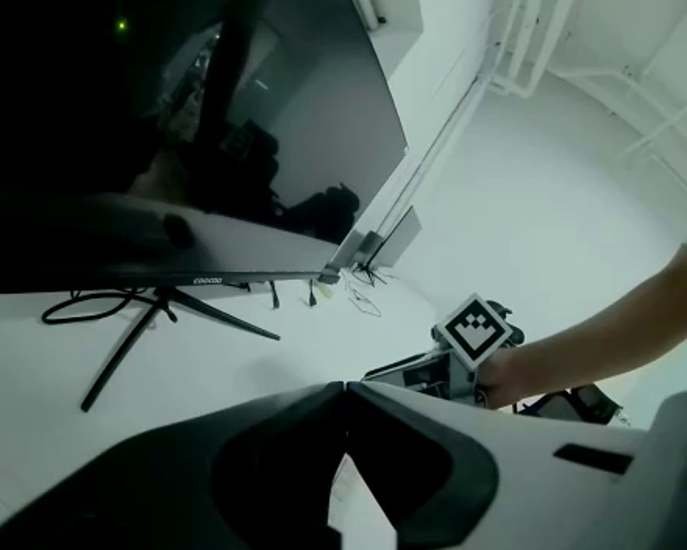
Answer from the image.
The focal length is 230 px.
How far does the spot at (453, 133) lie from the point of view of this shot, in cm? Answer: 158.2 cm.
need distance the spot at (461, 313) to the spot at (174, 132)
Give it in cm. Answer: They're about 32.5 cm apart.
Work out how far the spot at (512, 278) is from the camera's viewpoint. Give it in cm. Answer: Roughly 175.3 cm.
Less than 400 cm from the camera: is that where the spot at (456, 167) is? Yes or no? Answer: yes
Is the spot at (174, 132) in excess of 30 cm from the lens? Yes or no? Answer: no
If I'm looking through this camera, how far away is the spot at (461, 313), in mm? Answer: Looks like 251 mm.
